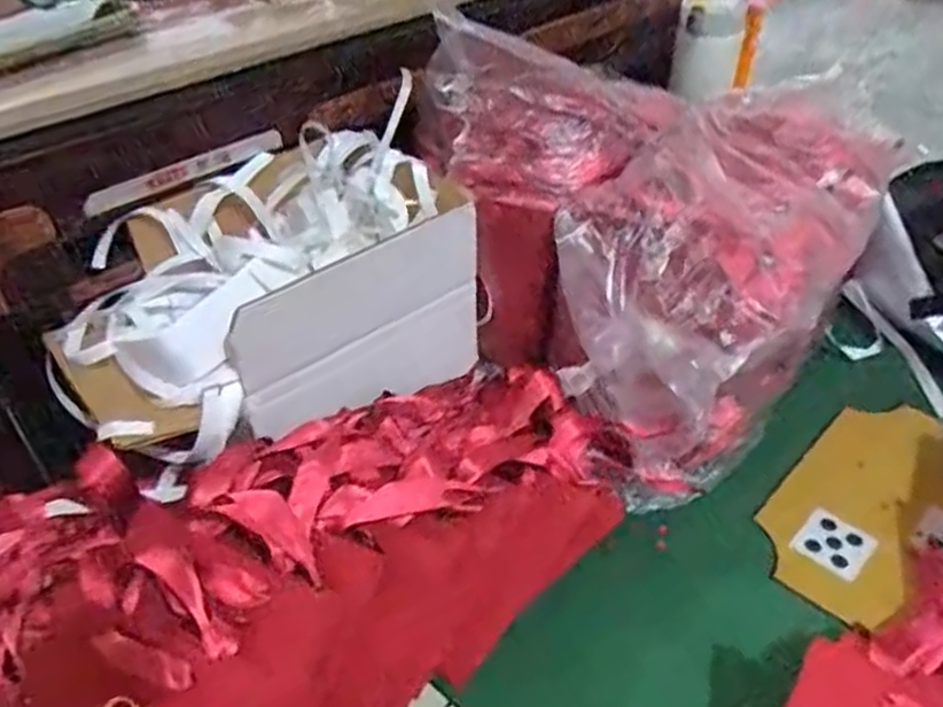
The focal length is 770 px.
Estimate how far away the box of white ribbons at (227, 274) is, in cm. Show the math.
Edge pixels: (410, 71), (88, 429)
True size: about 34.0 cm
Size in pixels = sqrt((410 - 88)^2 + (429 - 71)^2) = 482 px
Depth = focal length * true size / size in pixels = 770 * 34.0 / 482 = 54.3 cm
